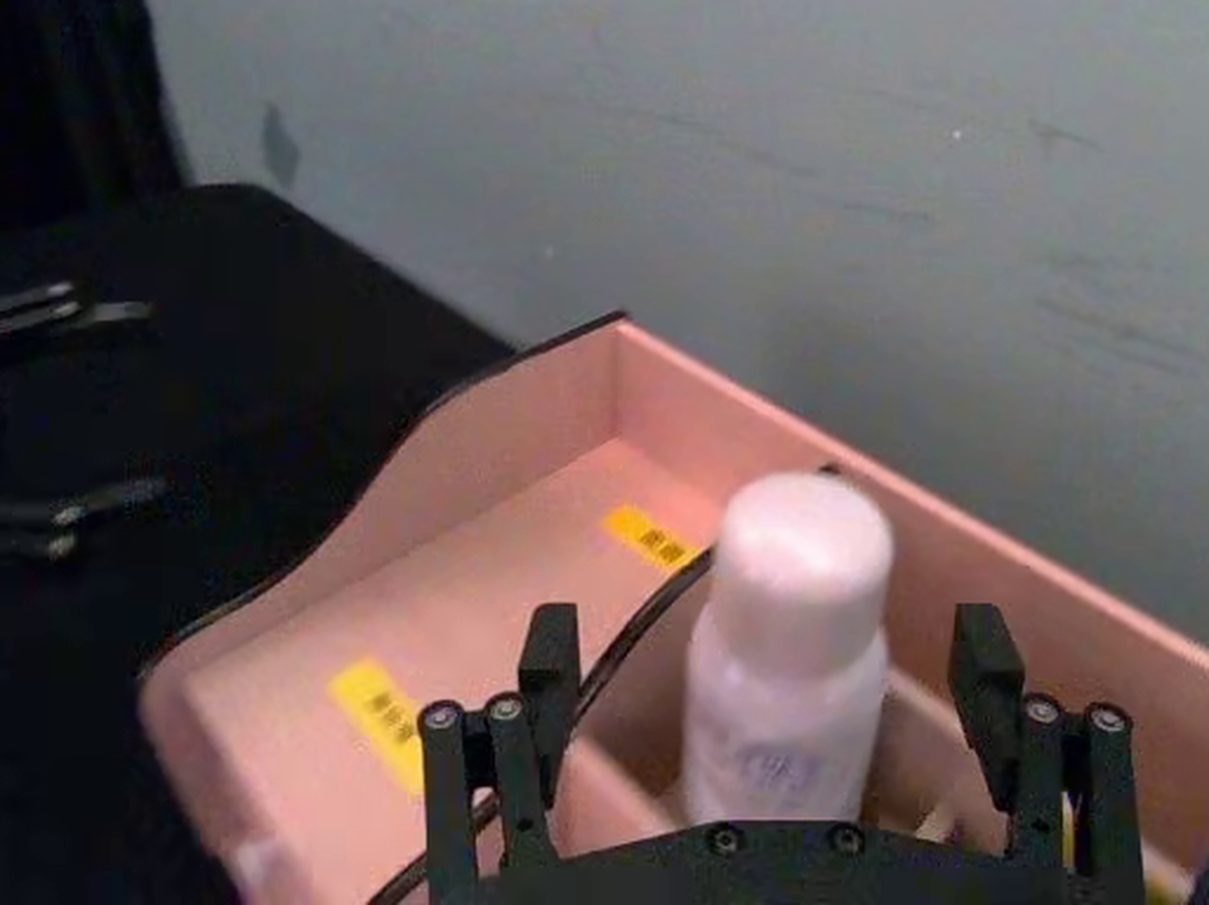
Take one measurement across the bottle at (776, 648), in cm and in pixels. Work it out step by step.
True size ≈ 4.2 cm
Edges: (690, 644), (888, 655)
Size in pixels = √((888 - 690)² + (655 - 644)²) = 198 px
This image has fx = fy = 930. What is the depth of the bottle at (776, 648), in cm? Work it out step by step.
Depth = focal length · true size / size in pixels = 930 · 4.2 / 198 = 19.7 cm
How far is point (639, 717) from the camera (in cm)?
25.6
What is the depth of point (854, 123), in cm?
35.7
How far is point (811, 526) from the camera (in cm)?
18.1
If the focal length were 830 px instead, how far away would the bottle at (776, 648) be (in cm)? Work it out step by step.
Depth = focal length · true size / size in pixels = 830 · 4.2 / 198 = 17.6 cm
